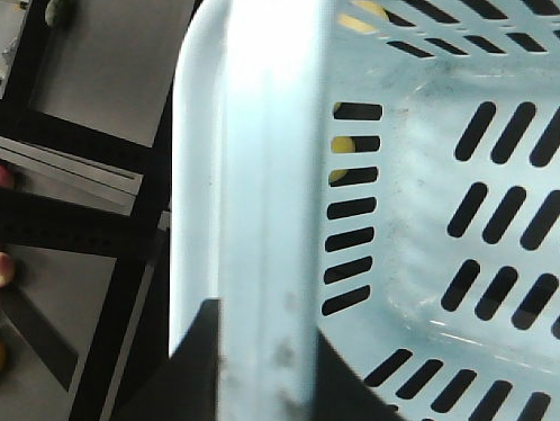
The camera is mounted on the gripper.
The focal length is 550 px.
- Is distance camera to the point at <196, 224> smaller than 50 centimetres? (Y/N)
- Y
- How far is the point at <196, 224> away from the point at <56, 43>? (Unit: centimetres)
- Looks like 135.9 centimetres.
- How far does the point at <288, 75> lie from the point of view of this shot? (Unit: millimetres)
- Roughly 70 millimetres from the viewpoint.
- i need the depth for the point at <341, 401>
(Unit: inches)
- About 3.1 inches.
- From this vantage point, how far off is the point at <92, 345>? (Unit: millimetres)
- Approximately 929 millimetres.
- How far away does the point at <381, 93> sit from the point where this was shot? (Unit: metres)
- The point at <381, 93> sits about 0.287 metres away.
